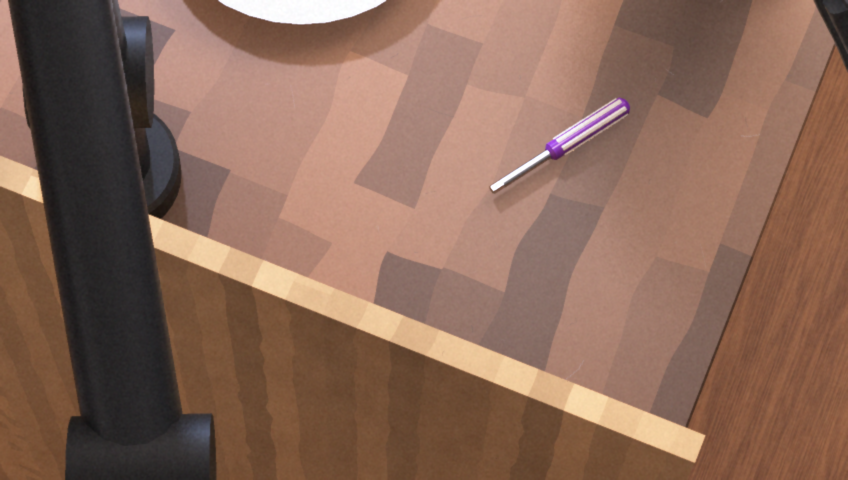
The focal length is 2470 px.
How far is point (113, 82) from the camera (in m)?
1.475
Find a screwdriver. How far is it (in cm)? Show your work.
Pixel: (570, 139)
Edge pixels: (490, 190), (628, 103)
Span in pixels = √((628 − 490)² + (190 − 103)²) = 163 px
Physical span ≈ 13.2 cm
Depth = focal length × physical span ÷ span in pixels = 2470 × 13.2 ÷ 163 = 200.0 cm
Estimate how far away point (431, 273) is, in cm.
191.6
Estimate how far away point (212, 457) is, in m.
1.508
